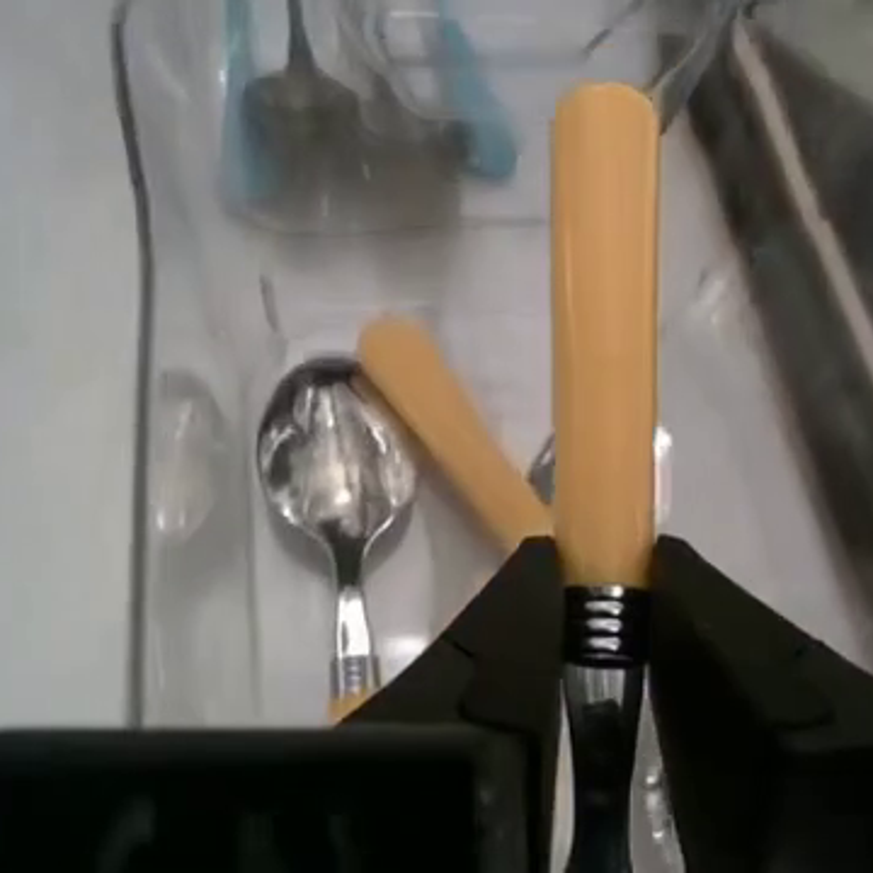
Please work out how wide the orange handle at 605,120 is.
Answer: 14 mm
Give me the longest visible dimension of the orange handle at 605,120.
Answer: 67 mm
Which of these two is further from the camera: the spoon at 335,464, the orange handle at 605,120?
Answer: the spoon
